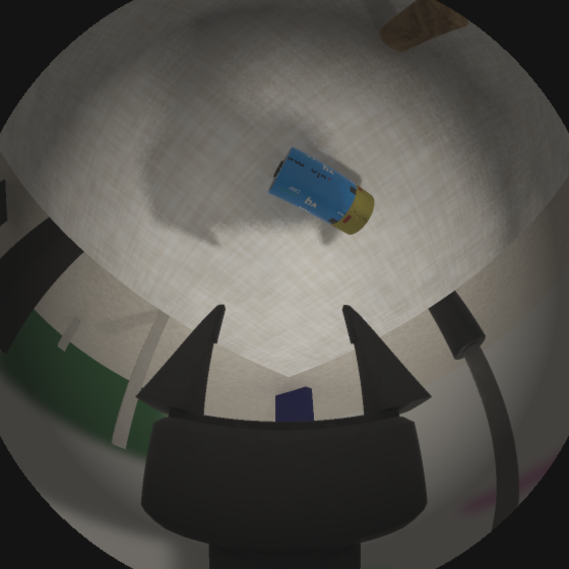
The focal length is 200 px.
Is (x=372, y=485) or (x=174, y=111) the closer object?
(x=372, y=485)

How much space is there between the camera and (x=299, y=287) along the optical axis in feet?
0.625

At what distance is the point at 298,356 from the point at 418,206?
0.785ft

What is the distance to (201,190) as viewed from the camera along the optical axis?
0.129m

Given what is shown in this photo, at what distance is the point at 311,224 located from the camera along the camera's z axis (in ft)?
0.489

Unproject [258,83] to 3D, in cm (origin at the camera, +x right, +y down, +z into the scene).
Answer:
(-1.6, -12.7, 8.1)

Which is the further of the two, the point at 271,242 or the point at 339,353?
the point at 339,353

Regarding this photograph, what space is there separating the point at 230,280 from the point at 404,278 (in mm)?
178

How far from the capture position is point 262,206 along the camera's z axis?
0.458 ft

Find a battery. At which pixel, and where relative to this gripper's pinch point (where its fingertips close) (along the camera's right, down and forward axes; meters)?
[322,192], offset (0.022, -0.067, -0.035)

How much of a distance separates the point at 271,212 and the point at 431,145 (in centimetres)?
14.1

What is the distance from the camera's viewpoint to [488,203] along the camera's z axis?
11.9cm

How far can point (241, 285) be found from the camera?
18.8 cm

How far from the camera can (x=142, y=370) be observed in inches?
39.63

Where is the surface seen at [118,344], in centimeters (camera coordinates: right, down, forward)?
(-213.8, 77.8, 187.5)

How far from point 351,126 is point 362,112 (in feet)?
0.047

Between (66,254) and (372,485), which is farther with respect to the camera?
(66,254)

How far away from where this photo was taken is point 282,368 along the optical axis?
302mm
